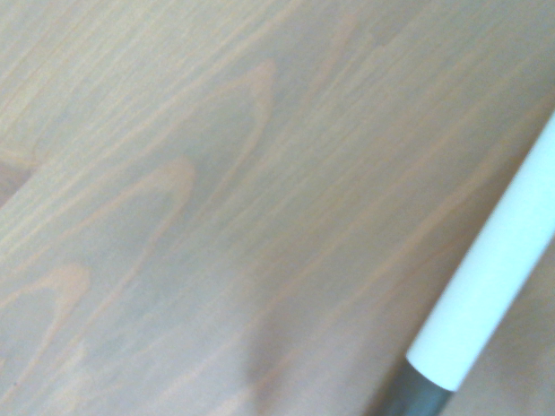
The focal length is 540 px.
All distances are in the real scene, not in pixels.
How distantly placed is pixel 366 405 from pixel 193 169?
84 millimetres

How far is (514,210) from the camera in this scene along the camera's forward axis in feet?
0.452

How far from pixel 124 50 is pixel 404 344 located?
11.6cm

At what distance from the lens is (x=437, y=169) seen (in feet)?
0.494

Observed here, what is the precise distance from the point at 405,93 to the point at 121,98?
0.265 feet

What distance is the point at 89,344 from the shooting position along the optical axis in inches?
6.44

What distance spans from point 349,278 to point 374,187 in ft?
0.088

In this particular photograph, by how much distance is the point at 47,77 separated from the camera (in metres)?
0.160

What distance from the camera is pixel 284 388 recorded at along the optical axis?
6.25 inches

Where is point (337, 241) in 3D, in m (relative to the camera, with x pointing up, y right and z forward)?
(-0.010, 0.017, 0.155)

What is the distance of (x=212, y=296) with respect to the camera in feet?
0.522

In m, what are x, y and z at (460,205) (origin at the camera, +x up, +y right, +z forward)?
(0.001, 0.050, 0.151)

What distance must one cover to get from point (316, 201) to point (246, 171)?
0.022 meters

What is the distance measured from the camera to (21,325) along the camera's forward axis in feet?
0.542

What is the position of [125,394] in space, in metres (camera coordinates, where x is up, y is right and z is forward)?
(-0.056, -0.045, 0.164)

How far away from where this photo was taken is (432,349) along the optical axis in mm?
141

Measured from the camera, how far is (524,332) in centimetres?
15.1

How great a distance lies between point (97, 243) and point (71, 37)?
6.0cm
